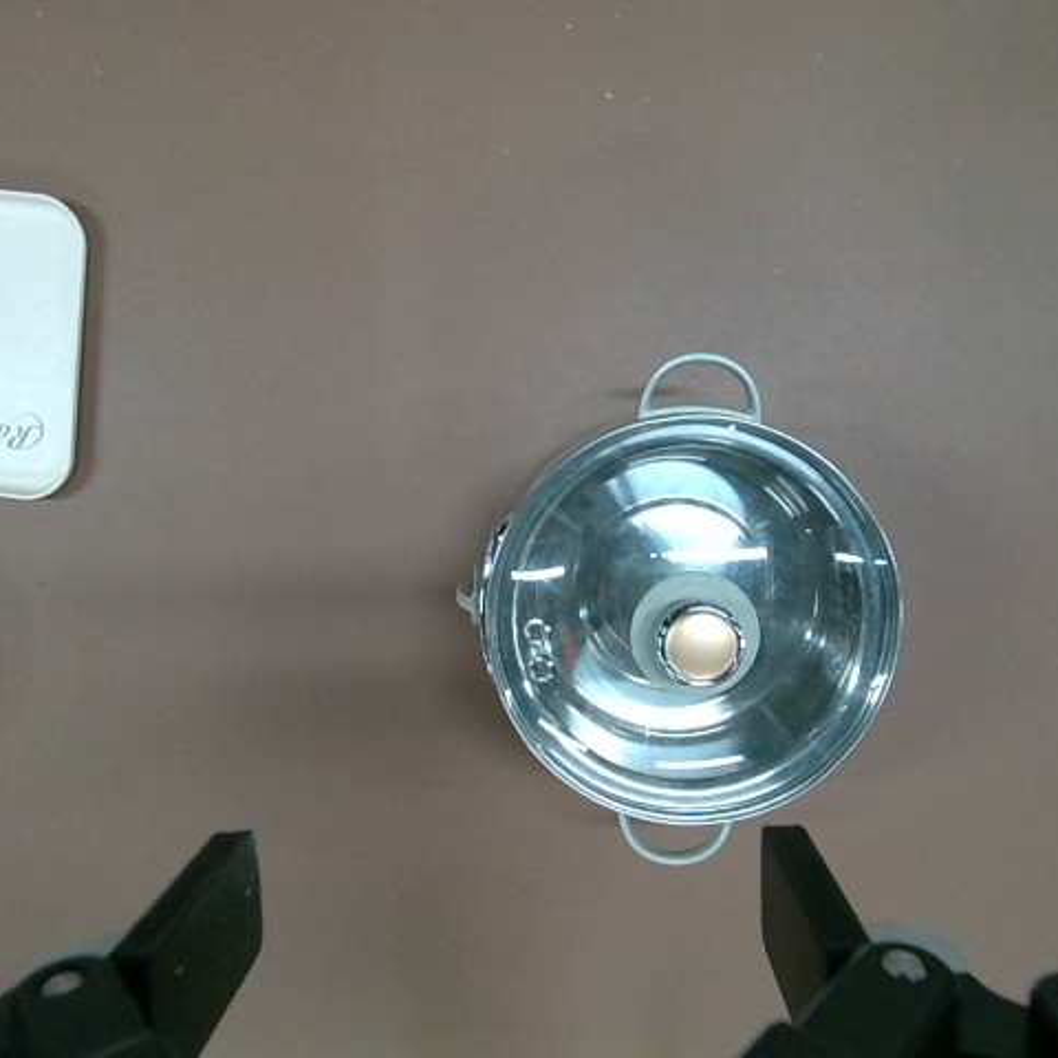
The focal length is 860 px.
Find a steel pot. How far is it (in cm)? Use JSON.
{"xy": [682, 600], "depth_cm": 47.2}
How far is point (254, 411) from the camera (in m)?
0.62
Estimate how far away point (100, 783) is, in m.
0.66
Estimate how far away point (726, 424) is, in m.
0.50
